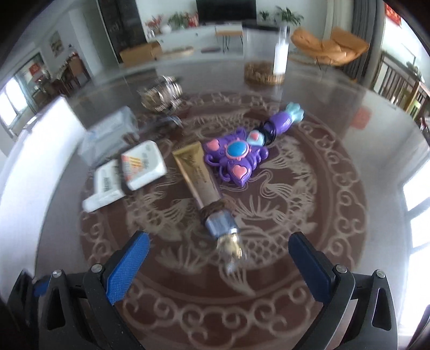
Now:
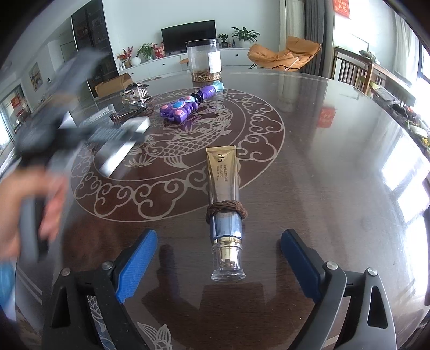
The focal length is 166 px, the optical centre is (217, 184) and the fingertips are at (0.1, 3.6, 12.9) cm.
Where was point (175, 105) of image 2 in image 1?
[233, 149]
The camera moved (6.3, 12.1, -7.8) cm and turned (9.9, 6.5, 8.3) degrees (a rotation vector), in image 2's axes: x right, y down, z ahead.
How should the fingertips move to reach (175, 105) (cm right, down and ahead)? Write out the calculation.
Same point in image 1: (233, 149)
Lens distortion: too large to triangulate
Depth ≈ 23.8 cm
Right of the camera ≈ -6.7 cm
Down from the camera ≈ -12.6 cm
Offset = (right, down, depth) - fingertips = (-6.7, -12.6, 23.8) - (0.1, 3.6, 12.9) = (-6.8, -16.2, 10.9) cm
If I closed now, would that point be between the fingertips? no
